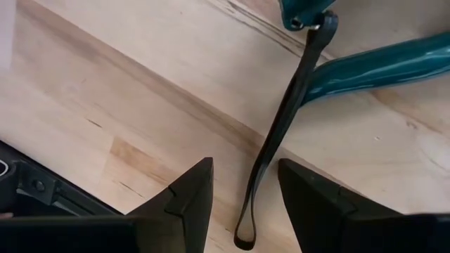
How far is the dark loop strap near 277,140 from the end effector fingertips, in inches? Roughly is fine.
1 in
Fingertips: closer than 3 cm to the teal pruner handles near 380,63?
no
